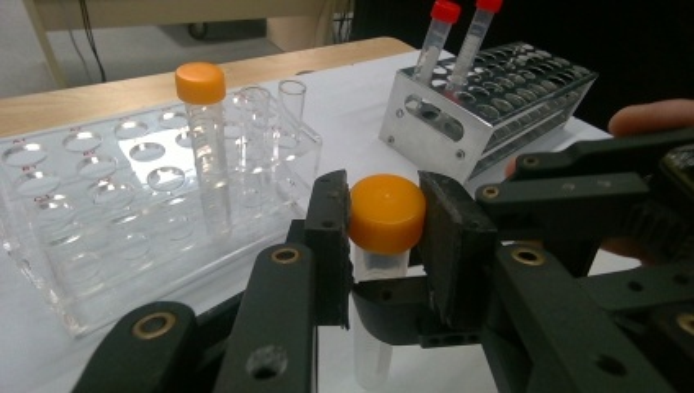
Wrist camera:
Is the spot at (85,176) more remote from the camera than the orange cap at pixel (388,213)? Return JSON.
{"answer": true}
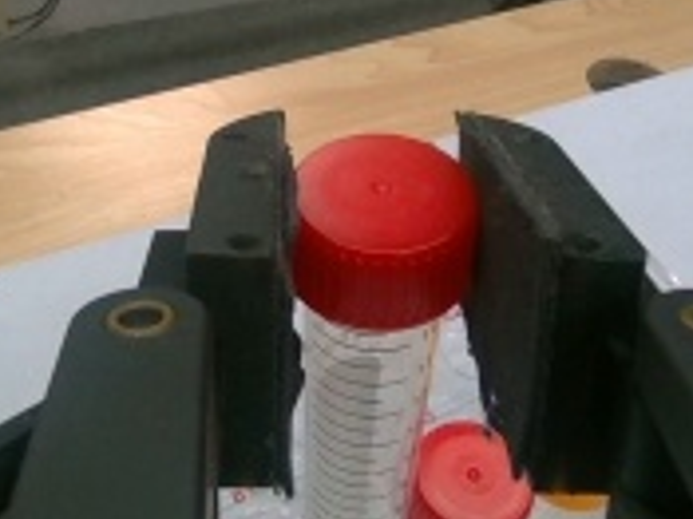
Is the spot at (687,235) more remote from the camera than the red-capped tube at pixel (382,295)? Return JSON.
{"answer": true}
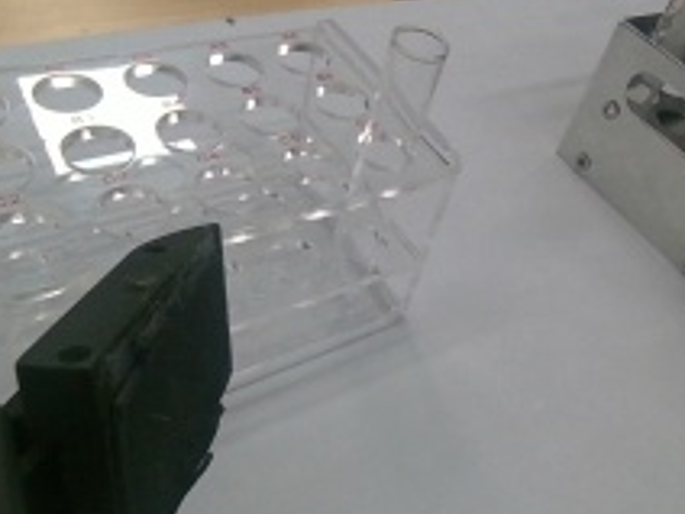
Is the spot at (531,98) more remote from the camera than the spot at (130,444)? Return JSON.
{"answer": true}
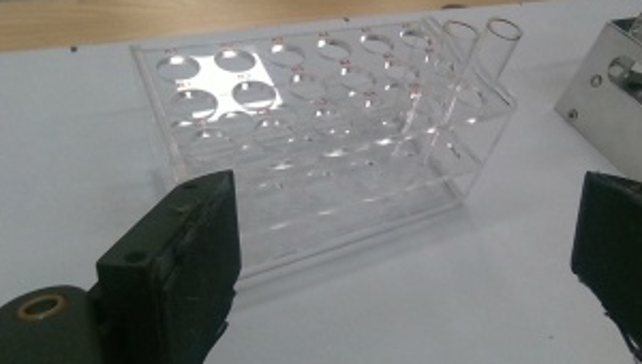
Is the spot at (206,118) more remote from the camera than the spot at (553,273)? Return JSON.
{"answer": false}
